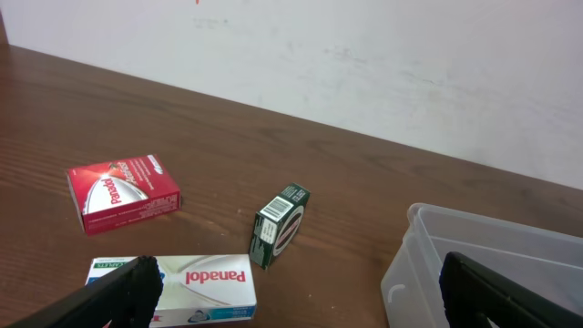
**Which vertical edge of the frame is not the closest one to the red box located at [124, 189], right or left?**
right

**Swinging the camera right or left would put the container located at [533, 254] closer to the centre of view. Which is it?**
right

